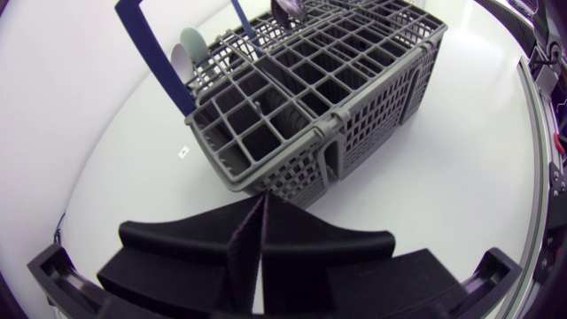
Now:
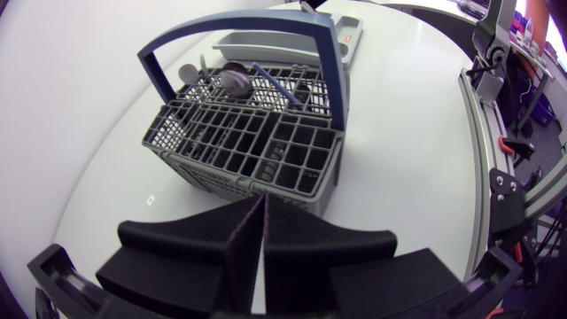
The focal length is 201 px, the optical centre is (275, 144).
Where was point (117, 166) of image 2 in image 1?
[146, 116]
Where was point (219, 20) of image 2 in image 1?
out of view
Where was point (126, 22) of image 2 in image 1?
out of view
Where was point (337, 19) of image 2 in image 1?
out of view
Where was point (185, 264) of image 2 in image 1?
on the gripper
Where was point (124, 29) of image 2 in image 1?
out of view
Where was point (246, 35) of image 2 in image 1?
out of view
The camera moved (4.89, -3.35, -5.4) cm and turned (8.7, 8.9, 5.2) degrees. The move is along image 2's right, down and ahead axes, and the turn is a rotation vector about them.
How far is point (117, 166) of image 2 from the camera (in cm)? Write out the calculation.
Same point in image 1: (146, 116)
Lens distortion: too large to triangulate
Estimated depth: about 38.0 cm
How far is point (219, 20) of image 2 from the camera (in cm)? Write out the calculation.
Same point in image 1: out of view, so can't triangulate
Estimated depth: about 11.7 cm
